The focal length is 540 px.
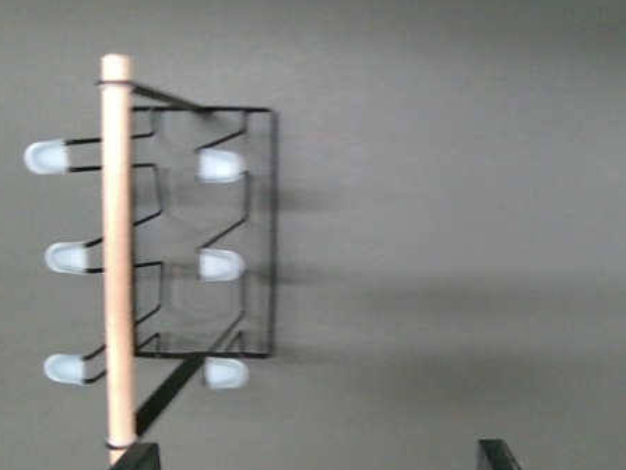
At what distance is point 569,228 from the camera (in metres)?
0.477

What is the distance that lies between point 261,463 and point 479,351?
0.788 feet

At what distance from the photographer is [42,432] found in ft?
1.768

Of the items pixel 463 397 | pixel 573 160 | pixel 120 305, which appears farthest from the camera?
pixel 463 397

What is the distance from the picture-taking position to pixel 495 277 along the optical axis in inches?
19.19

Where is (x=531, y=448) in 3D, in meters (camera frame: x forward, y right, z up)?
(0.503, 0.215, -0.209)

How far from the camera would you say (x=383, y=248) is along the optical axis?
0.493 m

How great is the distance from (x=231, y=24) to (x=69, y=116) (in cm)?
16.5

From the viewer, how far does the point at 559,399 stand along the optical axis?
1.624 feet

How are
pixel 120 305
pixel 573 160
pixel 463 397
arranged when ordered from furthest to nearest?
pixel 463 397, pixel 573 160, pixel 120 305

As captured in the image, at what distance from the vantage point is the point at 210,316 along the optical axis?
1.684ft

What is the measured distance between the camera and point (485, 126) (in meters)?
0.474

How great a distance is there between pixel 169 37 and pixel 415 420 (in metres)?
0.414

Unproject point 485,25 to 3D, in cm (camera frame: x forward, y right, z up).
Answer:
(46.4, 14.8, 17.9)

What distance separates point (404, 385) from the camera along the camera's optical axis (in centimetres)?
50.5

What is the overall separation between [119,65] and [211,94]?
0.172 meters

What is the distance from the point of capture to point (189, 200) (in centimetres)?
50.3

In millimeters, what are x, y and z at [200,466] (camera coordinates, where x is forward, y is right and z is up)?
(531, -111, -230)

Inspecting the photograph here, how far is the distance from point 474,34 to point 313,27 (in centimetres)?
13.8

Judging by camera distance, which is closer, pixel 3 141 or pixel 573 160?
pixel 573 160

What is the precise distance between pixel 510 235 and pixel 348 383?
0.206 meters

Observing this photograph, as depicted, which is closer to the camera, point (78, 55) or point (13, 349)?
point (78, 55)
